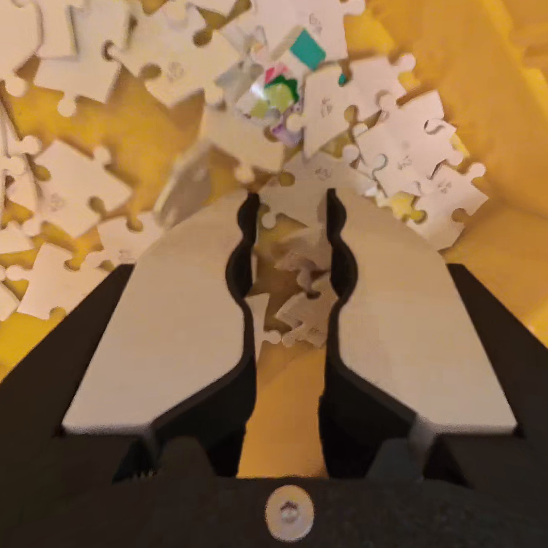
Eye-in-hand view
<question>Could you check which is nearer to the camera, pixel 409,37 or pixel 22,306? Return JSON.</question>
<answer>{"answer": "pixel 409,37"}</answer>
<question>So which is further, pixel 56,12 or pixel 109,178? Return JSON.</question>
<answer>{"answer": "pixel 109,178"}</answer>
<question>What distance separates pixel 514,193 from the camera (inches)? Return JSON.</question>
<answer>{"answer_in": 5.3}</answer>
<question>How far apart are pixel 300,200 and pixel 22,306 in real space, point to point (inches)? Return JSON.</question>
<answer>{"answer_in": 4.1}</answer>
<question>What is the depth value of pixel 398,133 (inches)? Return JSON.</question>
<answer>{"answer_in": 5.2}</answer>
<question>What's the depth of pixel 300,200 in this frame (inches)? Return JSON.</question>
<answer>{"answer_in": 5.6}</answer>
